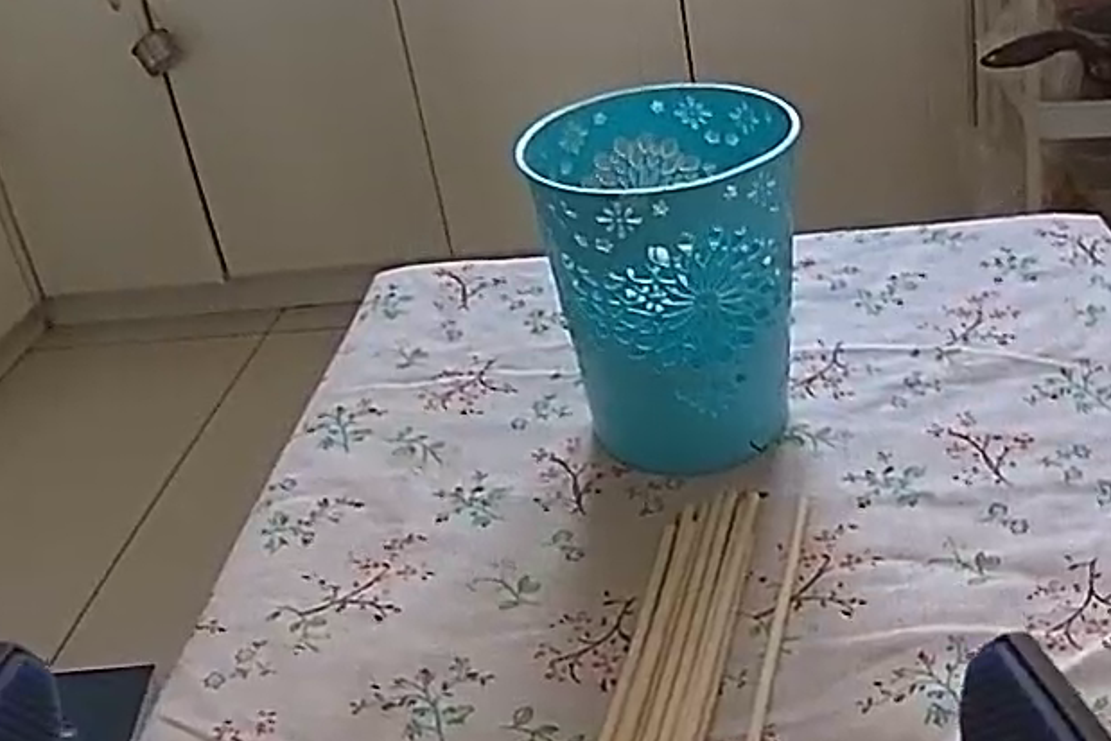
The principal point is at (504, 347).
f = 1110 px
1. Taking the camera as the origin, where is the blue perforated plastic cup? Express it as x, y, z in millimeters along x right, y down, z forward.
(69, -31, 469)
